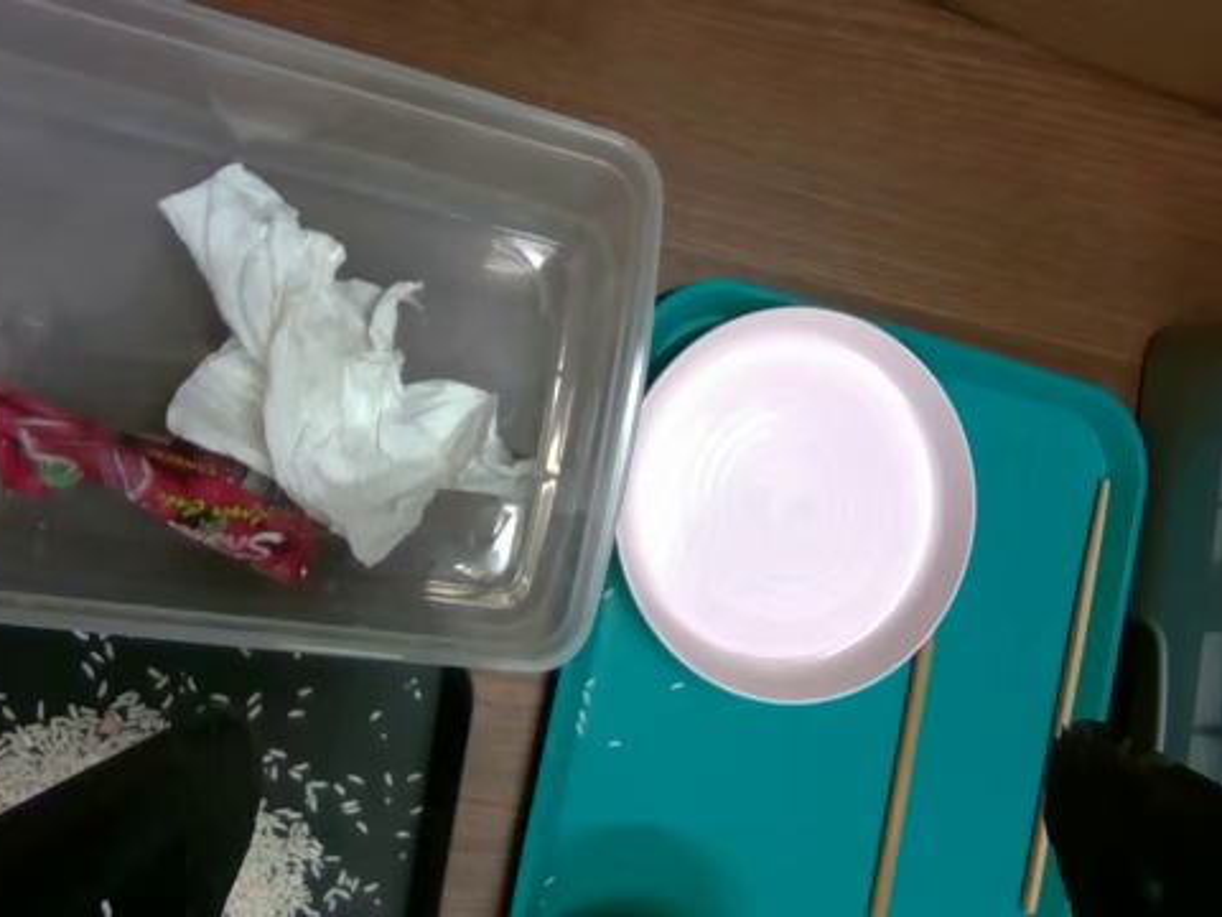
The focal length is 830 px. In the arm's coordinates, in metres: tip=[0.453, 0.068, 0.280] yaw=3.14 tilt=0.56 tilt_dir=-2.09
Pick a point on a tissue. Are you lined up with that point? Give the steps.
Tissue: at (294, 403)
Going straight down, the gripper lands at: (466, 551)
Error right in the picture ≈ -0.066 m
Error up in the picture ≈ 0.059 m
Picture right, in the arm's axes = (cos(yaw), sin(yaw)) = (cos(3.14), sin(3.14)) = (-1.000, 0.002)
Picture up, in the arm's axes = (-sin(yaw), cos(yaw)) = (-0.002, -1.000)
Move = error right × picture right + error up × picture up = -0.066 × (-1.000, 0.002) + 0.059 × (-0.002, -1.000) = (0.066, -0.059) m
Target = tip + move = (0.453, 0.068) + (0.066, -0.059) = (0.519, 0.009) m
Length of the move = √(0.066² + (-0.059)²) = 0.089 m
Lined up (within 0.02 m)? 0.089 ≥ 0.02, so no
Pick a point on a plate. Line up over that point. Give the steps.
Plate: at (798, 513)
Going straight down, the gripper lands at: (466, 551)
Error right in the picture ≈ 0.159 m
Error up in the picture ≈ 0.016 m
Picture right, in the arm's axes = (cos(yaw), sin(yaw)) = (cos(3.14), sin(3.14)) = (-1.000, 0.002)
Picture up, in the arm's axes = (-sin(yaw), cos(yaw)) = (-0.002, -1.000)
Move = error right × picture right + error up × picture up = 0.159 × (-1.000, 0.002) + 0.016 × (-0.002, -1.000) = (-0.159, -0.016) m
Target = tip + move = (0.453, 0.068) + (-0.159, -0.016) = (0.294, 0.052) m
Length of the move = √((-0.159)² + (-0.016)²) = 0.160 m
Lined up before moving (within 0.02 m)? 0.160 ≥ 0.02, so no
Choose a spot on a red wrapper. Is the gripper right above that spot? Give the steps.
Red wrapper: at (52, 449)
Going straight down, the gripper lands at: (466, 551)
Error right in the picture ≈ -0.152 m
Error up in the picture ≈ 0.042 m
Picture right, in the arm's axes = (cos(yaw), sin(yaw)) = (cos(3.14), sin(3.14)) = (-1.000, 0.002)
Picture up, in the arm's axes = (-sin(yaw), cos(yaw)) = (-0.002, -1.000)
Move = error right × picture right + error up × picture up = -0.152 × (-1.000, 0.002) + 0.042 × (-0.002, -1.000) = (0.152, -0.042) m
Target = tip + move = (0.453, 0.068) + (0.152, -0.042) = (0.605, 0.026) m
Length of the move = √(0.152² + (-0.042)²) = 0.158 m
Lined up (within 0.02 m)? 0.158 ≥ 0.02, so no
